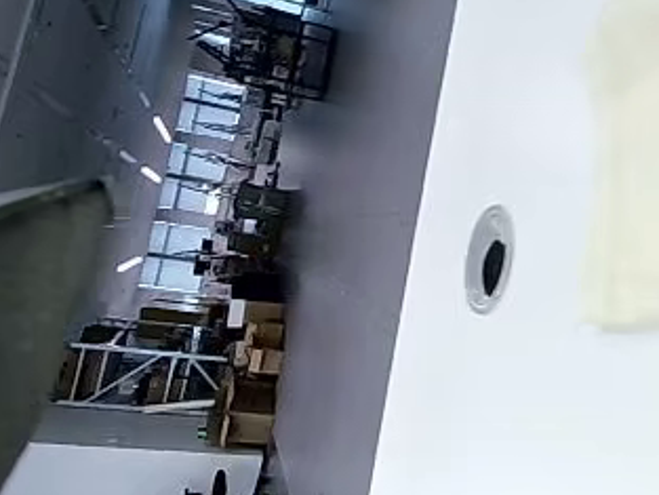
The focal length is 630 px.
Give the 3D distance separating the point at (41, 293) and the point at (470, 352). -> 36.7cm.
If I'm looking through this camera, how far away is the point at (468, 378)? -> 42.3cm.
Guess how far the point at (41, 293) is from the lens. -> 8.9cm.
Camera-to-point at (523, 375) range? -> 35.2cm.
